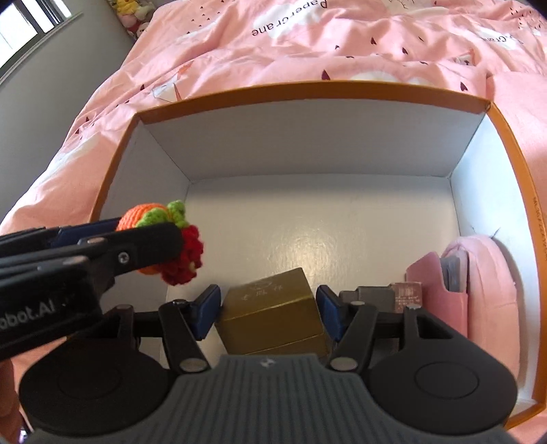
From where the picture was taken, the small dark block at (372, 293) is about 135 mm away.
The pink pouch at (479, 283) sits 116 mm from the camera.
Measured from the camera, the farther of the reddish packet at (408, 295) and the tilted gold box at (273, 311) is the reddish packet.
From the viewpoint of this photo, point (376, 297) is 134 mm away.
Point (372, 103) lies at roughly 160 mm from the camera.
